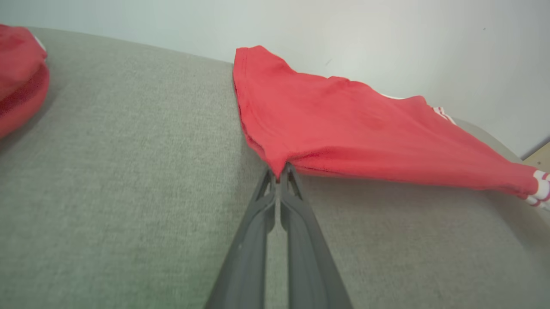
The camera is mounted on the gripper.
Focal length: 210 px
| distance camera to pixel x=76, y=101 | 7 inches |
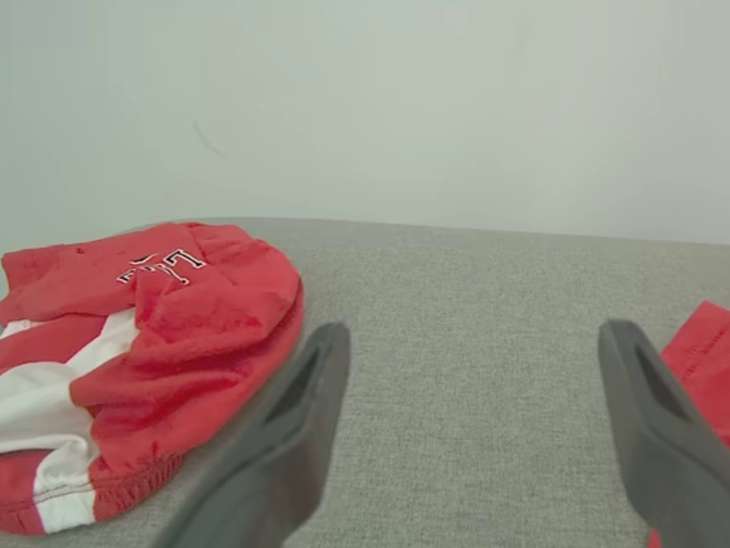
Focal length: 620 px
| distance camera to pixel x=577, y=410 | 10 inches |
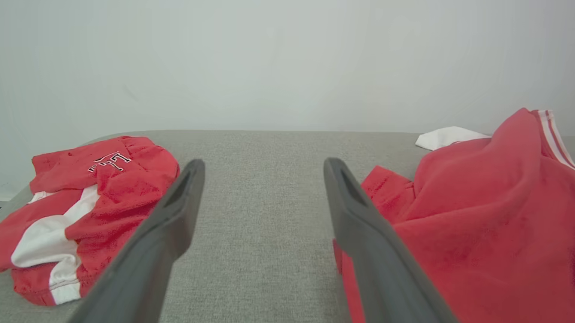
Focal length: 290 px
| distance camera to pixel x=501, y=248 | 9 inches |
